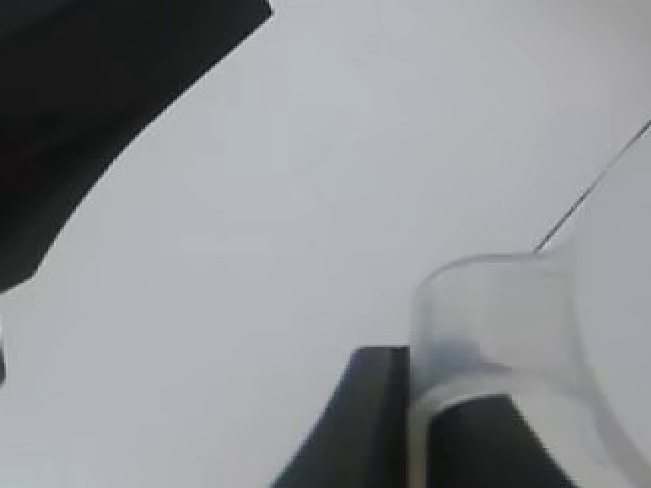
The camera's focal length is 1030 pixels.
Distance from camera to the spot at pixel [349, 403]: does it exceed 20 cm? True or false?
false

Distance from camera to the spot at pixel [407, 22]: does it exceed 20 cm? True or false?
true

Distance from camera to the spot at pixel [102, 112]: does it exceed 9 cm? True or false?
true

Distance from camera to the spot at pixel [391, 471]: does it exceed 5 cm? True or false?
true

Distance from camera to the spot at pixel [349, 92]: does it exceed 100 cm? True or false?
false

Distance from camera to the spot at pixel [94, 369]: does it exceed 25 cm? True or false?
true

